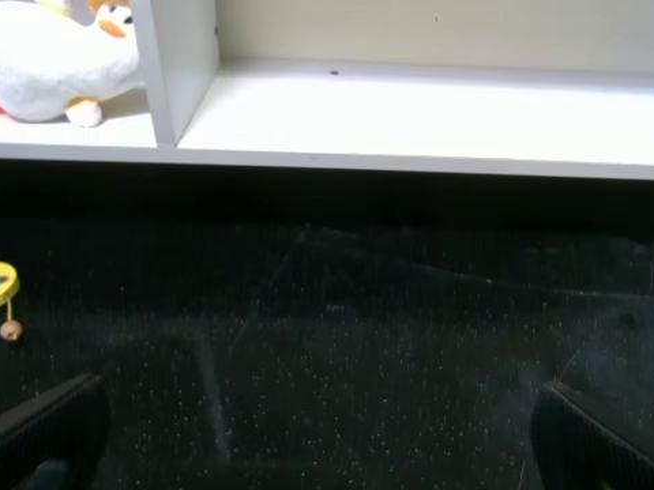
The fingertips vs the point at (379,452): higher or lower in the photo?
The fingertips are higher in the photo.
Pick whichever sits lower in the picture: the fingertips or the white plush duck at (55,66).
The fingertips are lower in the picture.
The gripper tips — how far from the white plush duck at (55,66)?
Around 11.4 in, I'd say.
